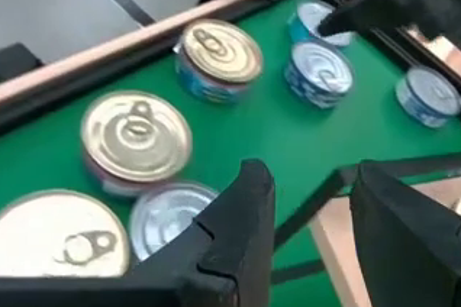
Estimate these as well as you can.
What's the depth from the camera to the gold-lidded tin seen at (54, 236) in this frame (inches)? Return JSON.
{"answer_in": 11.8}
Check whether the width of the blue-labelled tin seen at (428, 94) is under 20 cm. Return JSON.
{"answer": true}
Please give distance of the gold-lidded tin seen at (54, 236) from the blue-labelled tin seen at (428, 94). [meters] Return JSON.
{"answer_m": 0.493}
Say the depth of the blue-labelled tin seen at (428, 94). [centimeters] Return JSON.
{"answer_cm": 63.0}
